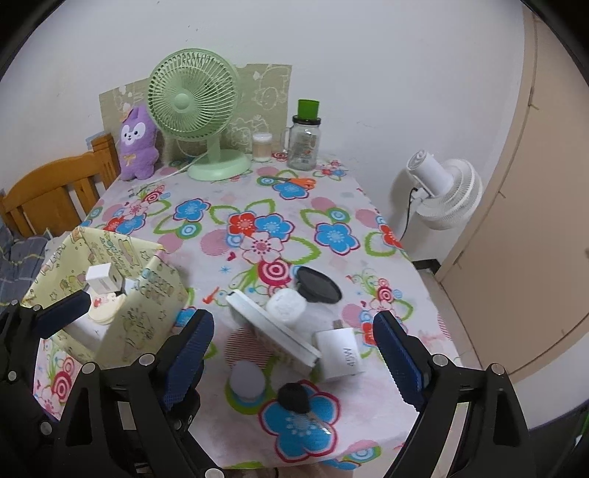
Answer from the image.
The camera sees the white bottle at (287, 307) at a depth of 270 millimetres.
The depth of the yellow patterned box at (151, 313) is 201 millimetres.
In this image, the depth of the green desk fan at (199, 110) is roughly 356 millimetres.
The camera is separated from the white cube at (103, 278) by 229 millimetres.
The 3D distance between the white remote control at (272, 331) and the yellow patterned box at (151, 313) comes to 133 millimetres.
